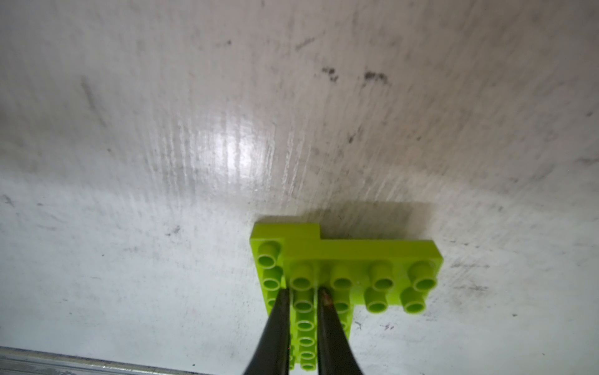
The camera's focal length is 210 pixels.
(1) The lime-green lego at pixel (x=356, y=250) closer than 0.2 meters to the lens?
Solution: yes
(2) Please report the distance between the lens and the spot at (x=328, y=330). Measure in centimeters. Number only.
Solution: 7.3
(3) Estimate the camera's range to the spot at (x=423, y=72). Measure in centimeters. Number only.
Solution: 6.9
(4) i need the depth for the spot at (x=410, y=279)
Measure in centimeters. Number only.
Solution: 8.8
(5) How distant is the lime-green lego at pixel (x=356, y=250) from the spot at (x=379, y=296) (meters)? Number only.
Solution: 0.025
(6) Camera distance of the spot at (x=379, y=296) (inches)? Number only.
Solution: 3.7
